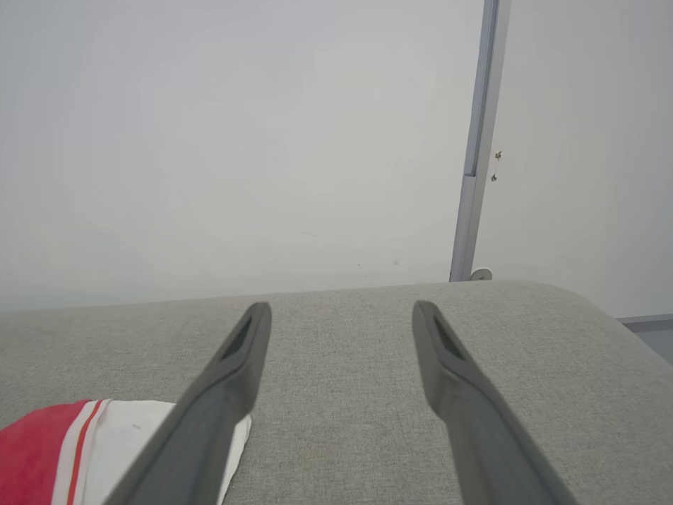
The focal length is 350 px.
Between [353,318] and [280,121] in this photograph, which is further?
[280,121]

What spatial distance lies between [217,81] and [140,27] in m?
0.104

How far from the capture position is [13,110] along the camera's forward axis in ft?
1.430

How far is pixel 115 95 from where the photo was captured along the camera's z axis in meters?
0.445

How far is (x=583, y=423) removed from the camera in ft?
0.868

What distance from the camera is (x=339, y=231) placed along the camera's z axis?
0.576 m

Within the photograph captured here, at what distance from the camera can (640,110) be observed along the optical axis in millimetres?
582

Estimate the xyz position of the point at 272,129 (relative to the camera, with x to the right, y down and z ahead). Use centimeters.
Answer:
(-9.1, -17.2, 48.9)

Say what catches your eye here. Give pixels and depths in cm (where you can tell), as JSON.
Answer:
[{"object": "plain white wall", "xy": [166, 139], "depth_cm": 47.8}, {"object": "pale vertical strip", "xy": [474, 139]}]

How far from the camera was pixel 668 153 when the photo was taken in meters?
0.623

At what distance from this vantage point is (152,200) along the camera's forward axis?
516mm

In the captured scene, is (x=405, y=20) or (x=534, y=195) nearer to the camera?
(x=405, y=20)

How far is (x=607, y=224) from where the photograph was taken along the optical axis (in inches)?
26.83

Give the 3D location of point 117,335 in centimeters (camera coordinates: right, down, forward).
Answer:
(-23.7, 9.0, 37.3)

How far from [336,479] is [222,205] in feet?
1.362

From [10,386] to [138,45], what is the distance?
0.400 metres

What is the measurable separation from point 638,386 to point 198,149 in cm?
56.1

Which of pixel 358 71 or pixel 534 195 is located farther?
pixel 534 195
